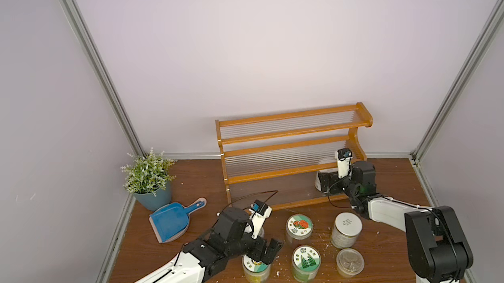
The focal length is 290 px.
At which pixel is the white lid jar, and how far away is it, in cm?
(345, 233), 89.2 cm
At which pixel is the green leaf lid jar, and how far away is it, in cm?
(306, 260), 84.6 cm
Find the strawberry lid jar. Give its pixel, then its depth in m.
(298, 226), 0.916 m
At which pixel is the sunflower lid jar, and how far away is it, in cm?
(255, 273), 82.4 cm
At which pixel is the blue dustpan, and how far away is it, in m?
(169, 221), 1.028 m
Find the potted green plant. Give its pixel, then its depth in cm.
(149, 177), 97.2 cm
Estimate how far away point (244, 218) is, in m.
0.655
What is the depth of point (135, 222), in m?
1.046
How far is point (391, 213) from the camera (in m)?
0.671
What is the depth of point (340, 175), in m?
0.918
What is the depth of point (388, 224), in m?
0.700
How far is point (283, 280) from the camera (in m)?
0.895
